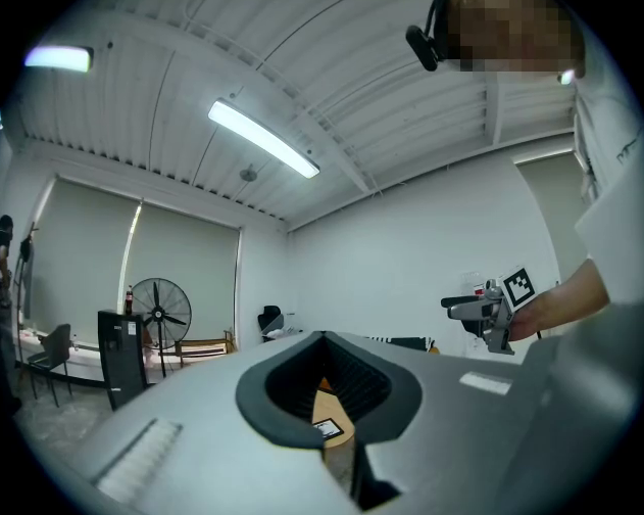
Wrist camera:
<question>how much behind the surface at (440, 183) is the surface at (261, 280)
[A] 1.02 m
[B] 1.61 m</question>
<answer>[A] 1.02 m</answer>
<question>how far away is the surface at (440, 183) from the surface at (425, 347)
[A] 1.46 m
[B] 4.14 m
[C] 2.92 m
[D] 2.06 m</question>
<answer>[D] 2.06 m</answer>
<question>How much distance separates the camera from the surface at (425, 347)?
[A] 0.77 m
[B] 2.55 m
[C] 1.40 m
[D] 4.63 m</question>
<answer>[C] 1.40 m</answer>
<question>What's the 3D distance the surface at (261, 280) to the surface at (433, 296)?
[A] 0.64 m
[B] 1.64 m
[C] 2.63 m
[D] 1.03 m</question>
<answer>[C] 2.63 m</answer>
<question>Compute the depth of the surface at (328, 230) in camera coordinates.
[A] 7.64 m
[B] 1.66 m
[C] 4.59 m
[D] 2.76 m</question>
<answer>[D] 2.76 m</answer>
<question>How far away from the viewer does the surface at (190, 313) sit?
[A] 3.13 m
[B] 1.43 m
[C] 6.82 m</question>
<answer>[B] 1.43 m</answer>
